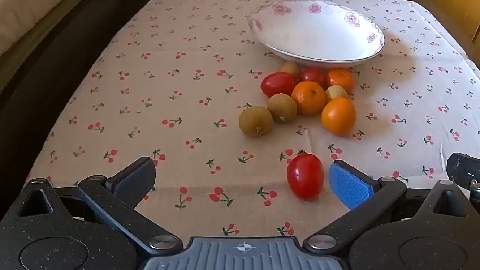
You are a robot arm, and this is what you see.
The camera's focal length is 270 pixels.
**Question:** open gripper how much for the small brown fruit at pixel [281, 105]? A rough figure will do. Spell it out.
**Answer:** one inch

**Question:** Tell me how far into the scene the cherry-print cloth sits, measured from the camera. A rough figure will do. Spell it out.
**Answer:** eleven inches

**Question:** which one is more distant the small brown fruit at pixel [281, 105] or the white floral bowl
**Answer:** the white floral bowl

